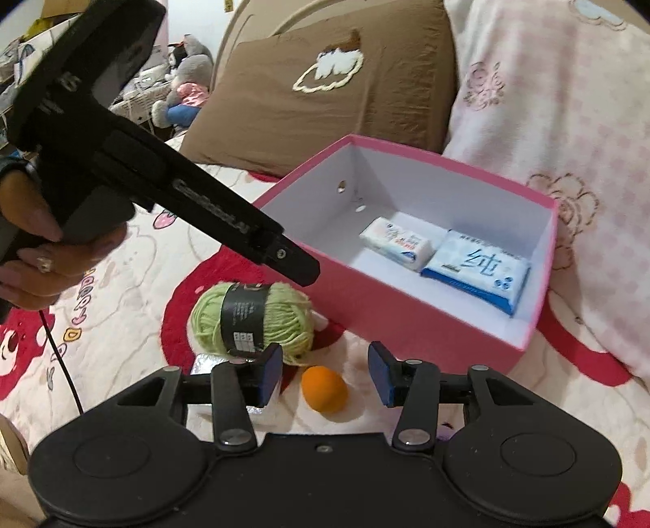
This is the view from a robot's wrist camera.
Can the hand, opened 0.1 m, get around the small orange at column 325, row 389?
Yes
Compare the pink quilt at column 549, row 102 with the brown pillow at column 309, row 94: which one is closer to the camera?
pink quilt
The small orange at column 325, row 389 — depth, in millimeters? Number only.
251
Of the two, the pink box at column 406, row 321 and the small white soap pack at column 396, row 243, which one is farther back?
small white soap pack
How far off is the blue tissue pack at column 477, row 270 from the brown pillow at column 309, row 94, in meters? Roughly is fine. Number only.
0.39
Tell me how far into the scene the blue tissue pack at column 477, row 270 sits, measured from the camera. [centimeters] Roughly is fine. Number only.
31
